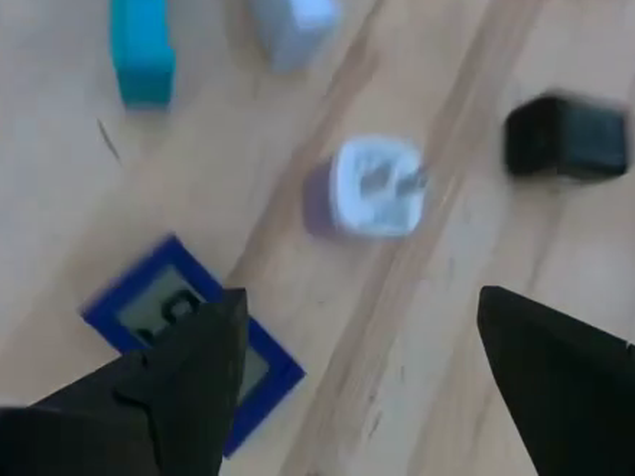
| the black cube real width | 3 cm |
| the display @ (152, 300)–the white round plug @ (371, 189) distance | 7 cm |
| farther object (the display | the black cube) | The black cube |
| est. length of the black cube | 5 cm |
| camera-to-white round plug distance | 14 cm |
